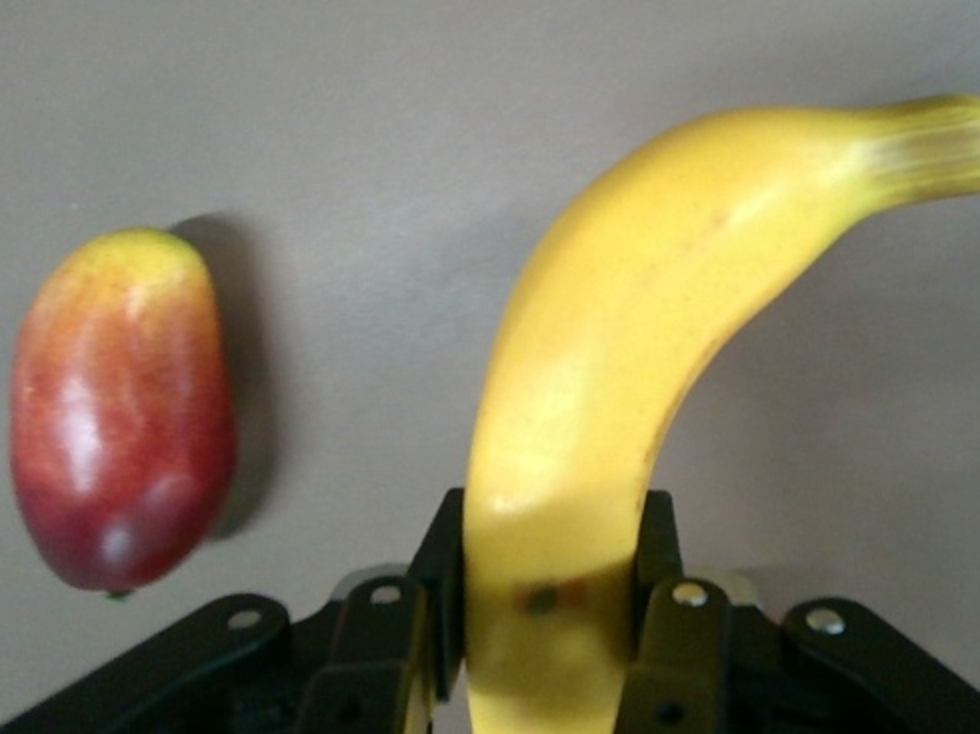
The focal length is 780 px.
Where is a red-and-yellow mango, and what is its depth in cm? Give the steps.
Location: (121, 411)
Edges: (102, 237), (137, 587)
Apparent size = sqrt((137 - 102)^2 + (587 - 237)^2) = 352 px
Real size ≈ 11.3 cm
Distance from the camera = focal length * real size / apparent size = 780 * 11.3 / 352 = 25.0 cm
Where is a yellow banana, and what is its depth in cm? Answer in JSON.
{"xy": [639, 319], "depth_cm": 12.2}
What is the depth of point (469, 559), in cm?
13.4
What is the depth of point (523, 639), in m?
0.125
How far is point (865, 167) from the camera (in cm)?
12.7
